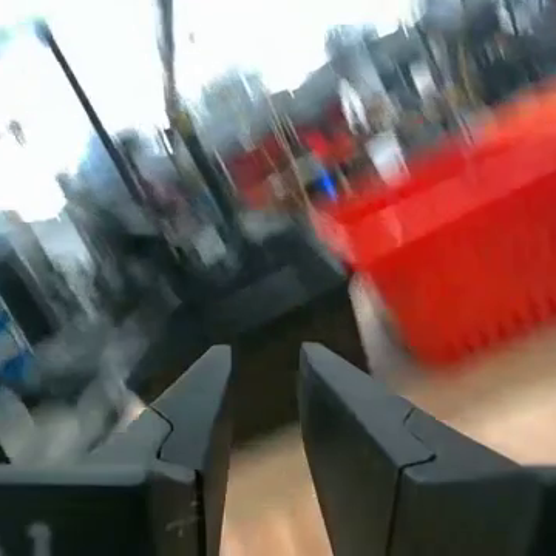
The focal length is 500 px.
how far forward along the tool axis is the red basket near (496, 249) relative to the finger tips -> about 9.9cm
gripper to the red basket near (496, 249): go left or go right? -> right
